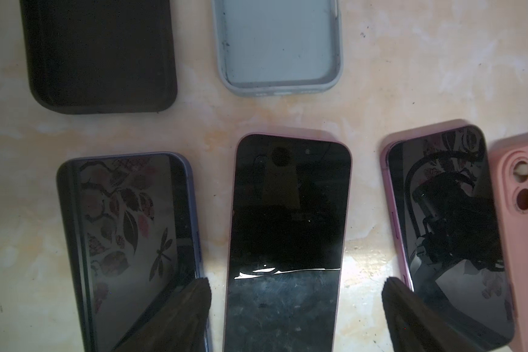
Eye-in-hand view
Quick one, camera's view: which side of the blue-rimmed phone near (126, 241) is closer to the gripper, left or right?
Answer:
Right
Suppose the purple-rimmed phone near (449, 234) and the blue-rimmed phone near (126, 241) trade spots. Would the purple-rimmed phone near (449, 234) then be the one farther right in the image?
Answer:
No
